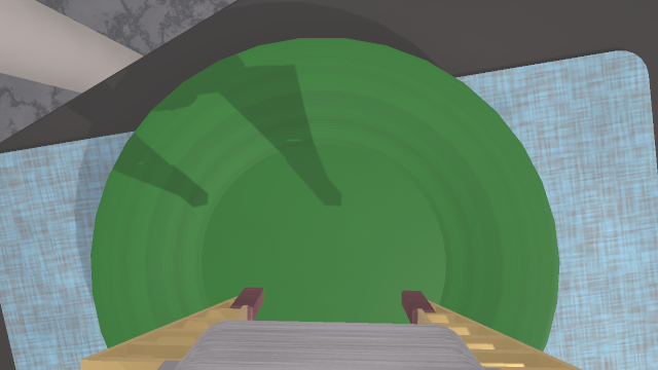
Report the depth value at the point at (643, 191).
205 millimetres from the camera.
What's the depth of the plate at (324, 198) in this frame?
I'd say 207 millimetres.
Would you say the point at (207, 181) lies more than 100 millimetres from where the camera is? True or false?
true
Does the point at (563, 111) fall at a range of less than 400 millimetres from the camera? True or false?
true
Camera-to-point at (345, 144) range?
Approximately 204 millimetres.
